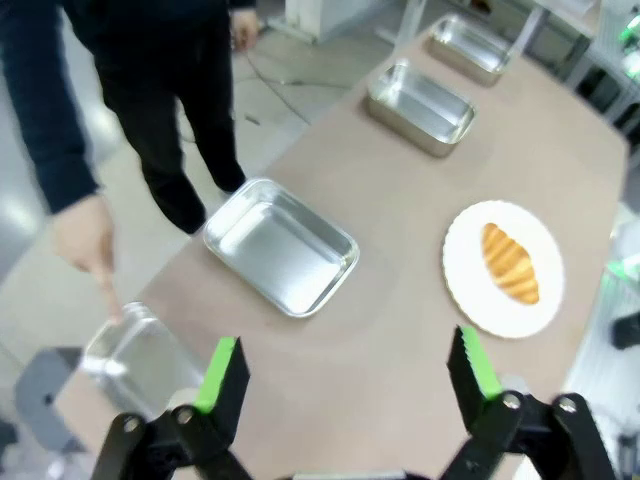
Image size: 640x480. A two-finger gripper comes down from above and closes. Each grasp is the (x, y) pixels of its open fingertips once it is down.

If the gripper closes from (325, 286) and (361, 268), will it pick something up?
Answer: No

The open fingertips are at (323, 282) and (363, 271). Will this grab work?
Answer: No

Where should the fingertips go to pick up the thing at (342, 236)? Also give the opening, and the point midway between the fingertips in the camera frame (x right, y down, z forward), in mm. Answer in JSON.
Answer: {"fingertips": [[219, 201], [252, 224]], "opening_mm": 62, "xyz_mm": [-122, -47, 508]}

